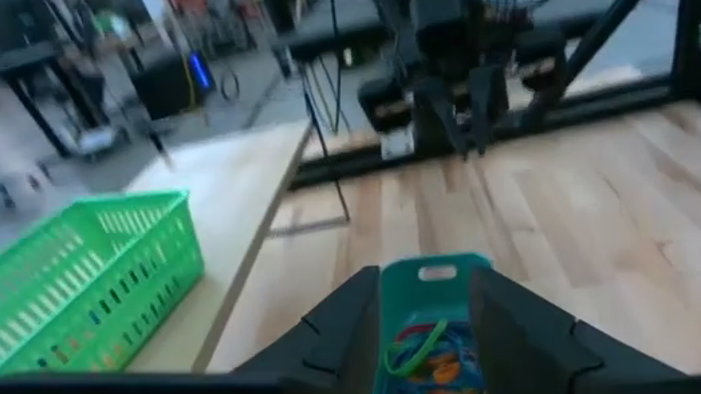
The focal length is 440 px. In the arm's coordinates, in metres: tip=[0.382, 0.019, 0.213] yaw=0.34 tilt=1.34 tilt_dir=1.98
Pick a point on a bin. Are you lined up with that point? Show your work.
Bin: at (437, 271)
Spot straight below the gripper: below the image
Offset right in the image ≈ -0.018 m
Offset up in the image ≈ 0.223 m
Image right, in the arm's axes = (cos(yaw), sin(yaw)) = (cos(0.34), sin(0.34)) = (0.943, 0.333)
Image up, in the arm's axes = (-sin(yaw), cos(yaw)) = (-0.333, 0.943)
Move = offset right × image right + offset up × image up = -0.018 × (0.943, 0.333) + 0.223 × (-0.333, 0.943) = (-0.091, 0.204) m
Target = tip + move = (0.382, 0.019) + (-0.091, 0.204) = (0.291, 0.223) m
Distance to move = √((-0.091)² + 0.204²) = 0.223 m
Lined up (within 0.02 m)? 0.223 ≥ 0.02, so no
